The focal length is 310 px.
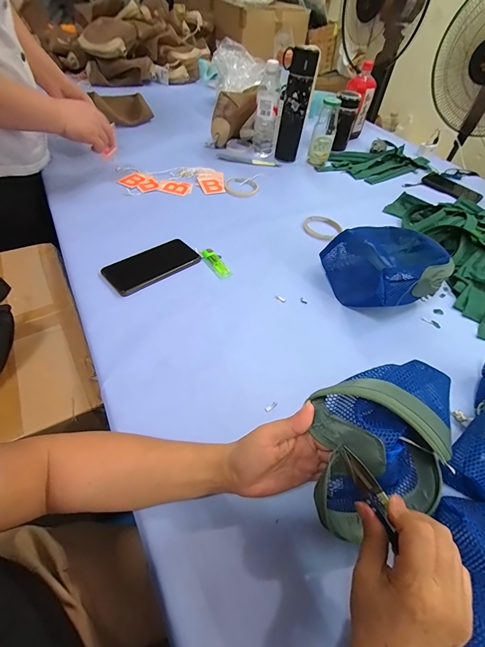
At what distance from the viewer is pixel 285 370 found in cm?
47.8

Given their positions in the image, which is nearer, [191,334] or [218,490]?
[218,490]

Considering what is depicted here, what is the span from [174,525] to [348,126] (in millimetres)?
1147

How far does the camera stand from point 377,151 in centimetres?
101.6

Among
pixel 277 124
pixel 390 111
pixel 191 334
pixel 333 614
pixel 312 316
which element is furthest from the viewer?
pixel 390 111

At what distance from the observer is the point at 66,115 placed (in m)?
0.649

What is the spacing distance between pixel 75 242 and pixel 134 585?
21.61 inches

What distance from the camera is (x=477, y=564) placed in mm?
289

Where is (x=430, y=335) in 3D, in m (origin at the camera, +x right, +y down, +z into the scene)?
(0.322, 0.021, 0.533)

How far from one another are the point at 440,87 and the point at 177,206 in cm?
118.3

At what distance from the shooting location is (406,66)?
5.989ft

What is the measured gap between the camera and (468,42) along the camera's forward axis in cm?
107.4

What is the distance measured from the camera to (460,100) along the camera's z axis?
1189 mm

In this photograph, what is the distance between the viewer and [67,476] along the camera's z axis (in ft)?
0.992

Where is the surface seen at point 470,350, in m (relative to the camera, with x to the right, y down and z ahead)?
(0.379, 0.045, 0.517)

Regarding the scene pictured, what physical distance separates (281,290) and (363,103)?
0.868m

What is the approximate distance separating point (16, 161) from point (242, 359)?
0.661 meters

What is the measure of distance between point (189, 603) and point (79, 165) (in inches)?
36.25

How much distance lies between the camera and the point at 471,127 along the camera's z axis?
122.4 centimetres

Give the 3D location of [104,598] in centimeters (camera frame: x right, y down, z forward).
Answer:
(-16.2, 32.1, 36.3)

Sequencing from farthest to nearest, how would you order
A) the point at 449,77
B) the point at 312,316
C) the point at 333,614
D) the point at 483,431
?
1. the point at 449,77
2. the point at 312,316
3. the point at 483,431
4. the point at 333,614

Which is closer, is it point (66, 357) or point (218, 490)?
point (218, 490)

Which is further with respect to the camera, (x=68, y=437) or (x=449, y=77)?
(x=449, y=77)
